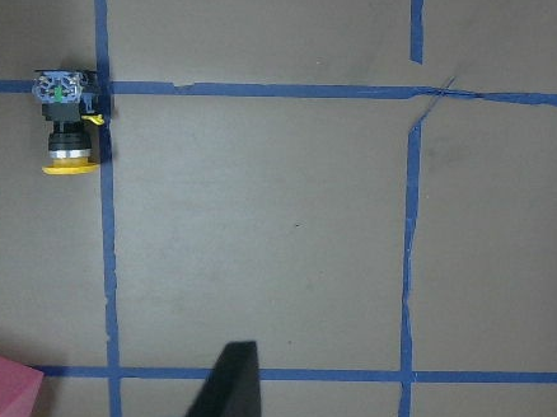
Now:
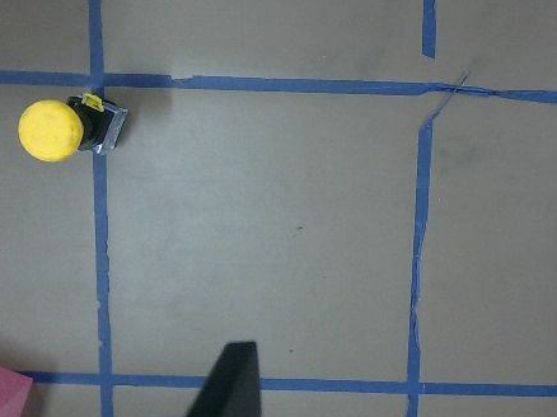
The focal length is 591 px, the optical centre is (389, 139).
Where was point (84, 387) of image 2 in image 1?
[93, 379]
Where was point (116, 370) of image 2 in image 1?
[123, 363]
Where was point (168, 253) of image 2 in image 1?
[172, 251]
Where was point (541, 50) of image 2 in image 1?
[522, 54]
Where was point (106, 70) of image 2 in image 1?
[112, 79]
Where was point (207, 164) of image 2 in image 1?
[208, 166]
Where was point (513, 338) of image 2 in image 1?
[500, 328]
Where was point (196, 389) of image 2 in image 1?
[199, 384]
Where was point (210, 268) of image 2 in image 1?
[212, 265]
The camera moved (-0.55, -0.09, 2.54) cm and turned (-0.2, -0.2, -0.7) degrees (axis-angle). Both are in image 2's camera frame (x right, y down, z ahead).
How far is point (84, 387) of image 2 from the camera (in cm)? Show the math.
Match in image 1: (93, 379)
Lens distortion: small
With the camera's turn undone = (93, 379) rotated by (0.2, 0.2, 0.7) degrees = (93, 373)
Shift in y = 373 - 387 = -14 px
Pixels from centre = 373 - 139 = 234 px
Depth = (focal length × move down - pixels from centre × move ahead) / shift = (591 × (-0.09) - 234 × 2.54) / (-14) = (-53.19 - 594.36) / (-14) = -647.55 / (-14) = 46.3 cm
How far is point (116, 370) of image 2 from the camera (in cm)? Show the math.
Match in image 1: (123, 363)
Lens distortion: small
With the camera's turn undone = (123, 363) rotated by (0.2, 0.2, 0.7) degrees = (123, 357)
Shift in y = 357 - 370 = -13 px
Pixels from centre = 357 - 139 = 218 px
Depth = (focal length × move down - pixels from centre × move ahead) / shift = (591 × (-0.09) - 218 × 2.54) / (-13) = (-53.19 - 553.72) / (-13) = -606.91 / (-13) = 46.7 cm
